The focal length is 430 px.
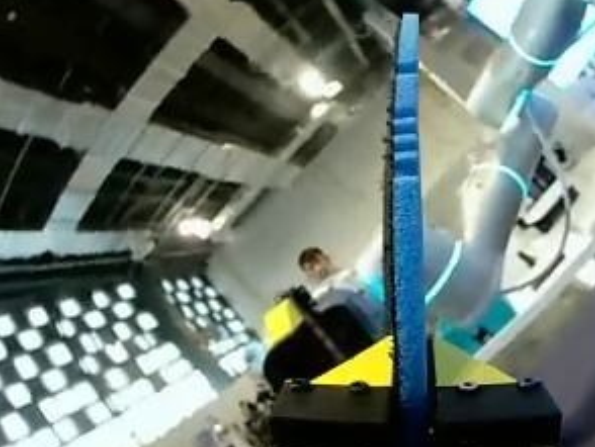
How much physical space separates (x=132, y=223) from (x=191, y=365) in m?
2.737

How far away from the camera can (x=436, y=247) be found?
51.9 cm

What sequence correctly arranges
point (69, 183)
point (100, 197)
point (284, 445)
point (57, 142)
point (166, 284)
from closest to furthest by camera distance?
point (284, 445) → point (57, 142) → point (69, 183) → point (100, 197) → point (166, 284)

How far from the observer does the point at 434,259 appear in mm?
516

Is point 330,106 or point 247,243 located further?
point 247,243

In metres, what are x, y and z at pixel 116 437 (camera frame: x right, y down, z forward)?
(-3.099, 3.385, 5.817)

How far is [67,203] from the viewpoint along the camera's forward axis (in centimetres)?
530.9

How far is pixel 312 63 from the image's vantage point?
6135 millimetres

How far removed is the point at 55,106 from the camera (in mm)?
4049

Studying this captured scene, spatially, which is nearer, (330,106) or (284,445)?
(284,445)

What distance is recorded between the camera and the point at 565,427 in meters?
0.564

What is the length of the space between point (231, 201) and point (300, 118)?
2.021 metres

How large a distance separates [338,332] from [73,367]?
7279 mm

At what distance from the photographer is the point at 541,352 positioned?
0.896 metres

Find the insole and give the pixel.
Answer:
(407,187)

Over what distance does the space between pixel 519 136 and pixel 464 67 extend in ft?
21.484

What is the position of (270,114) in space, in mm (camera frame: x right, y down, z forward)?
(-475, -1709, 6688)

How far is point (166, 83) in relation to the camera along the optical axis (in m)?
4.738
